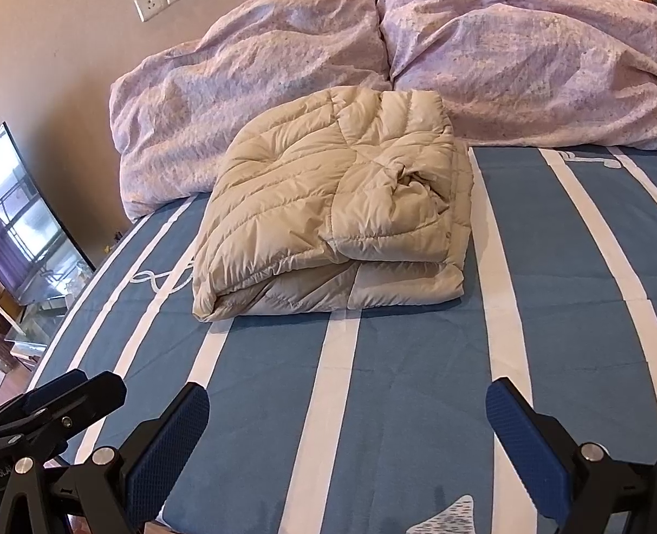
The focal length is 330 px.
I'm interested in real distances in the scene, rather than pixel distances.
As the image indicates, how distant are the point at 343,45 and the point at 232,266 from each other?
413mm

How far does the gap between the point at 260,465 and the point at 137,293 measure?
0.350 m

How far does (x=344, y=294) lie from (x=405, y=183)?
0.350 feet

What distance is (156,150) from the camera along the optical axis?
23.92 inches

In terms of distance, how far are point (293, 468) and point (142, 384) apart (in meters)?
0.204

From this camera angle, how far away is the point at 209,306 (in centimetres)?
30.7

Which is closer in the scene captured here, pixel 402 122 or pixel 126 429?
pixel 126 429

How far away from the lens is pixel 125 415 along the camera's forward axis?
27.6 centimetres

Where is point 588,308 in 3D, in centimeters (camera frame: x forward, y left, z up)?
(21.0, -21.1, -3.1)

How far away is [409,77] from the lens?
0.471 meters

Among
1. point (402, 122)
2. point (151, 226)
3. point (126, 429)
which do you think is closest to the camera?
point (126, 429)

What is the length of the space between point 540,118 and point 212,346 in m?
0.534

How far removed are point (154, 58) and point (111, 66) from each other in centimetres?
25.9

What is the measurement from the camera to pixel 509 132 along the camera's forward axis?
0.432 metres

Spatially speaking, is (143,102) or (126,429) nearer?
(126,429)

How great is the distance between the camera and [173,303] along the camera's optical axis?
15.33 inches

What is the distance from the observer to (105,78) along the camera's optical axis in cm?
64.6

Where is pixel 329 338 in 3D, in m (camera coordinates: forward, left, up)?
(0.277, 0.000, -0.060)

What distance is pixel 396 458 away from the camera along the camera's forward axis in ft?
0.606

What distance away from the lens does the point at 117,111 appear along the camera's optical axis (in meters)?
0.623

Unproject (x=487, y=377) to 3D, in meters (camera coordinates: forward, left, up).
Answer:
(0.206, -0.111, -0.076)

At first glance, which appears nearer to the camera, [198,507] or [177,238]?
[198,507]

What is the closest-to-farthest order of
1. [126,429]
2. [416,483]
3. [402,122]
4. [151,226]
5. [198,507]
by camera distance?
[416,483] < [198,507] < [126,429] < [402,122] < [151,226]
